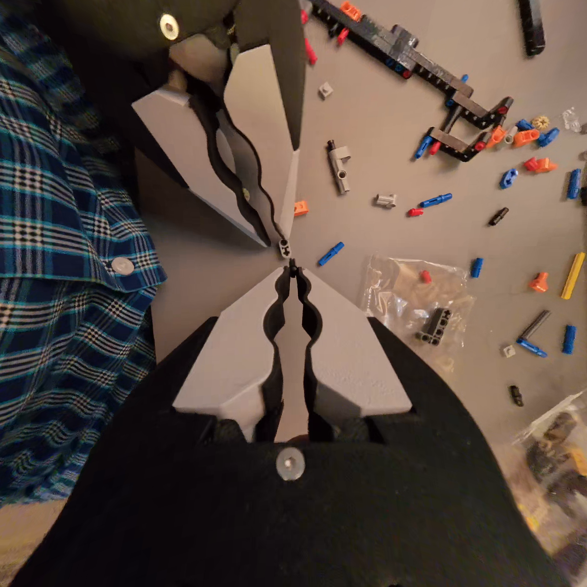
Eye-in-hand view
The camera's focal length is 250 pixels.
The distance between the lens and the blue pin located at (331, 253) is 0.188 metres.
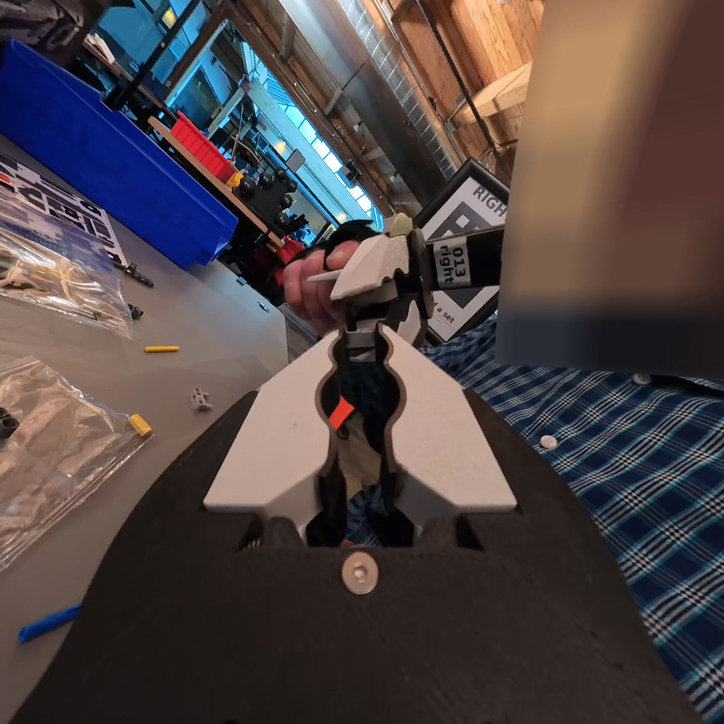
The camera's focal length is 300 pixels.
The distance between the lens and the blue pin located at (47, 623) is 0.118 metres.
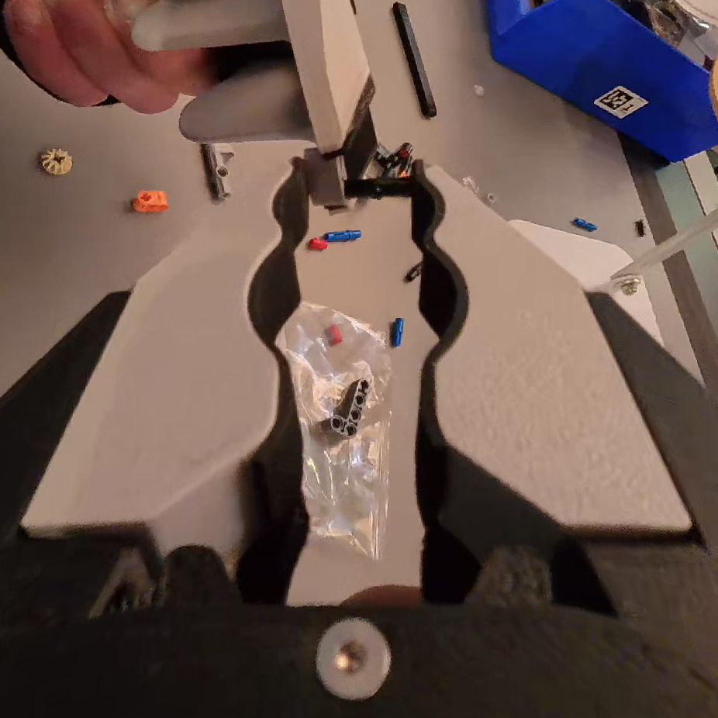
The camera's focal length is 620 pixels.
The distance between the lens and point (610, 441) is 0.075 metres.
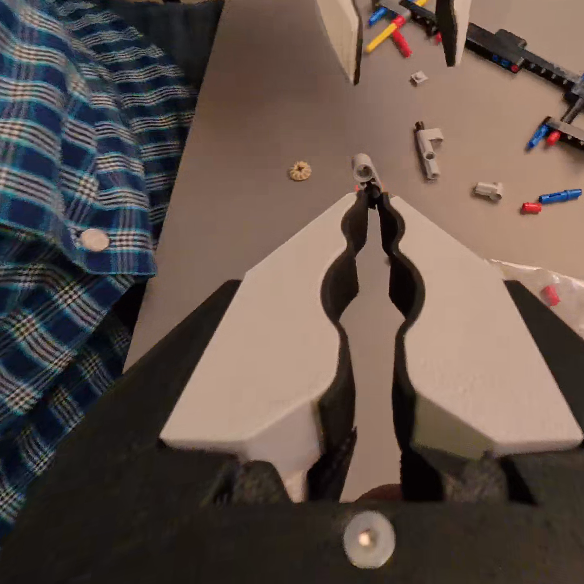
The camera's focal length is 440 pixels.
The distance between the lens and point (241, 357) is 0.081 metres.
